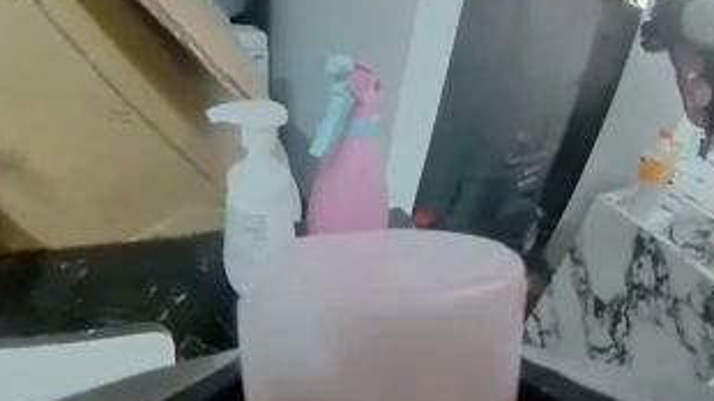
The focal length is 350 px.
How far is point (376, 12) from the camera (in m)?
0.681
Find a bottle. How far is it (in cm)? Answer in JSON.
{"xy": [259, 185], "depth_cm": 24.1}
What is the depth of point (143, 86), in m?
0.244
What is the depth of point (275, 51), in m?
1.497
